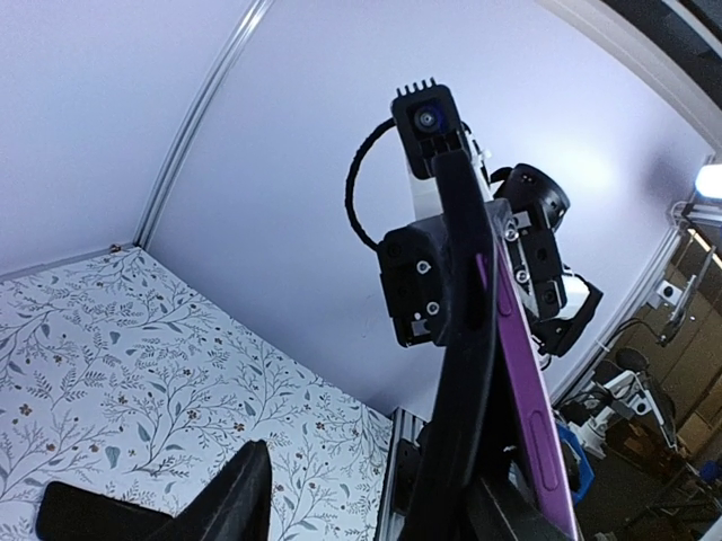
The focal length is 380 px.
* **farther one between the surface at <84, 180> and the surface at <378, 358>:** the surface at <378, 358>
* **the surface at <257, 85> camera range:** 74 cm
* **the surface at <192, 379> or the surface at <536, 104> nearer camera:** the surface at <192, 379>
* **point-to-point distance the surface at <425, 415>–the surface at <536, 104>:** 71 cm
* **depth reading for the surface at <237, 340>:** 73 cm
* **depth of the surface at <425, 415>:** 82 cm
